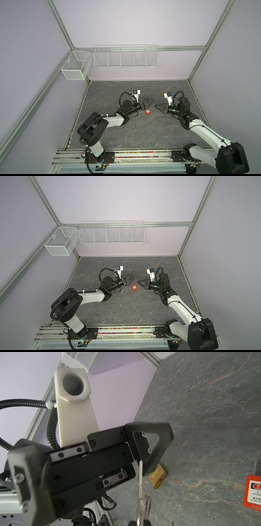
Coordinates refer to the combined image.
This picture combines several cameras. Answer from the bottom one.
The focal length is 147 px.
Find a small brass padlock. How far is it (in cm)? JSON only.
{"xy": [158, 478], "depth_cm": 40.4}
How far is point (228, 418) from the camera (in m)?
0.31
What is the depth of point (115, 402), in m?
0.77
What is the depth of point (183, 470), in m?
0.36
